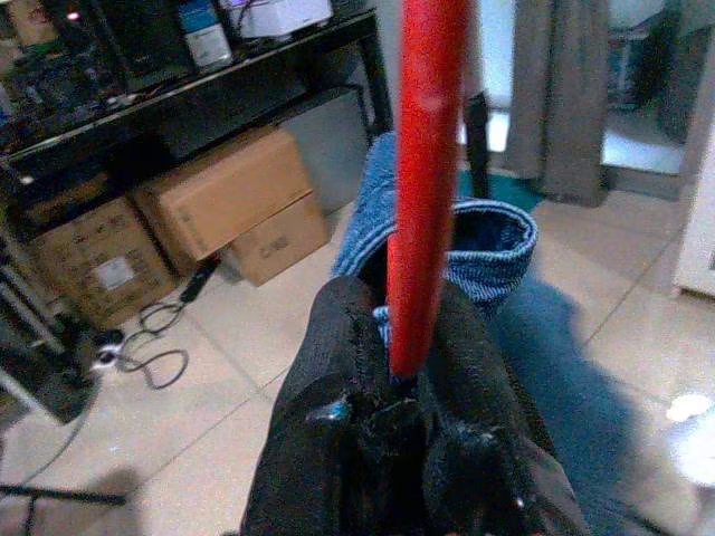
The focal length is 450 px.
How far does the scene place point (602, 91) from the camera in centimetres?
107.7

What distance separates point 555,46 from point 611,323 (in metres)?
0.679

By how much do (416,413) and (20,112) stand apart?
1375 mm

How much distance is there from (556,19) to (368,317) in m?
1.254

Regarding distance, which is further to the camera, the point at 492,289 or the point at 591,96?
the point at 591,96

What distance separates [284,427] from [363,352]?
0.052ft

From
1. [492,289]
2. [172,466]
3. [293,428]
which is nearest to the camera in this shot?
[293,428]

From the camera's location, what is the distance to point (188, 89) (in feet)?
3.597

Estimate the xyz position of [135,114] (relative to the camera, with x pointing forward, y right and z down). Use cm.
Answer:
(104.2, -51.9, -34.8)

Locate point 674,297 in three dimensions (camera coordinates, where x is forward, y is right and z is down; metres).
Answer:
(0.979, 0.693, 0.075)

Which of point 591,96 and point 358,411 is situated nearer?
point 358,411

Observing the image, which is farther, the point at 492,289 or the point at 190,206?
the point at 190,206

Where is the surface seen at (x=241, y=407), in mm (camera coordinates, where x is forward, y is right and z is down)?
(1043, -271, 335)

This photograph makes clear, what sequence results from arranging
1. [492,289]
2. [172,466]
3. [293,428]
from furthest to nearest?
[172,466] → [492,289] → [293,428]

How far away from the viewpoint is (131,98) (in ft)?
3.487

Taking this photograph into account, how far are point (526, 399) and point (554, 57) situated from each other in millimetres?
1263

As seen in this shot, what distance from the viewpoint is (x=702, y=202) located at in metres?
0.878

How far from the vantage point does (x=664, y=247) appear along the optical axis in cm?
109.7

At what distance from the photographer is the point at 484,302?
95 millimetres

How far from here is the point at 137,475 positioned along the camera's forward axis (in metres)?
0.961

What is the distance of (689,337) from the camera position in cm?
90.5

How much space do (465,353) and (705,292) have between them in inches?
45.04

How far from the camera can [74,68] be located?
3.542 ft
